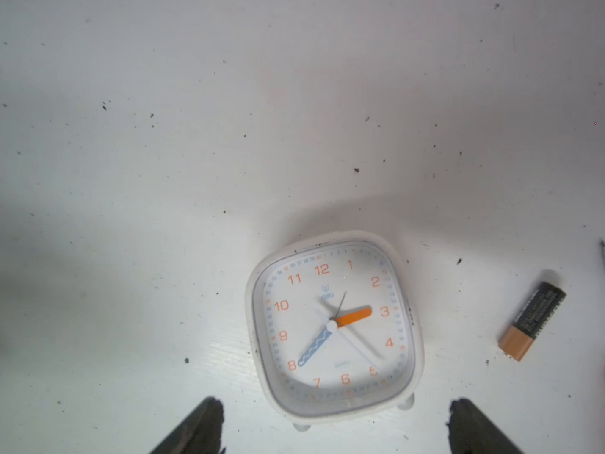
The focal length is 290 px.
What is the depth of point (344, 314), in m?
0.156
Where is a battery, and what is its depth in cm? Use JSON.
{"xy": [532, 322], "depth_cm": 17.2}
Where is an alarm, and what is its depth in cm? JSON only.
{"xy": [335, 327], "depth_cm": 15.3}
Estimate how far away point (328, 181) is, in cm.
18.4
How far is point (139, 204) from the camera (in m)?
0.192
